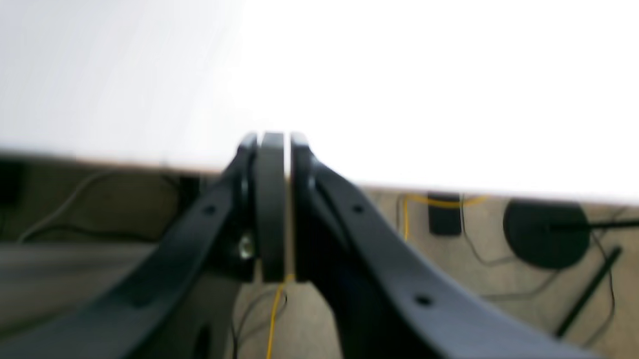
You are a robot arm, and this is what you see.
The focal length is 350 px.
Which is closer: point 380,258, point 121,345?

point 121,345

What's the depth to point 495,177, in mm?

about 218 millimetres

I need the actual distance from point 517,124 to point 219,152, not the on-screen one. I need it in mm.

about 180 millimetres

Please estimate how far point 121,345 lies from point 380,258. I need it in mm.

about 45 millimetres

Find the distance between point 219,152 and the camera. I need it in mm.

about 200 millimetres

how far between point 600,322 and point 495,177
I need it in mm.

about 1118 millimetres

